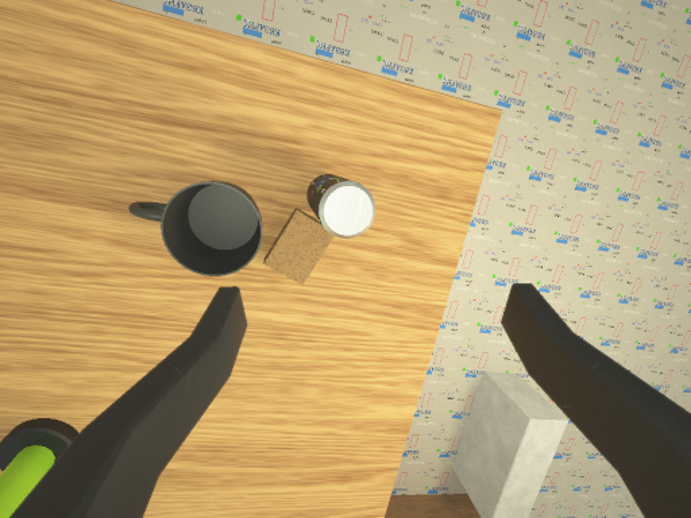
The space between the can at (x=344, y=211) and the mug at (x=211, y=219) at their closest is 5.5 centimetres.
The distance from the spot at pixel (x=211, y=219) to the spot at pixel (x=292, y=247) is 10.1 centimetres.
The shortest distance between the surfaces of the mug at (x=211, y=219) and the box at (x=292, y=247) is 2.3 centimetres.
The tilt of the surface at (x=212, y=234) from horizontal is 0 degrees.
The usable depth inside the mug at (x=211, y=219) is 7.8 centimetres.
